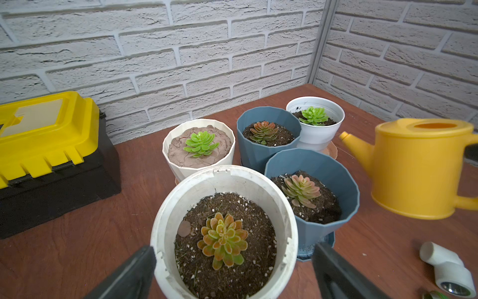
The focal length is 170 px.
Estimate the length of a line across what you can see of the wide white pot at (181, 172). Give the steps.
Actual size ≈ 13.8 cm
Edge pixels: (165, 157), (233, 134)
Size in pixels = √((233 - 165)² + (157 - 134)²) = 72 px
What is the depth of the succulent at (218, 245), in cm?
20.5
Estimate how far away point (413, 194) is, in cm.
23.8
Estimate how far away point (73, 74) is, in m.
0.40
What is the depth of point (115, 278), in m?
0.07
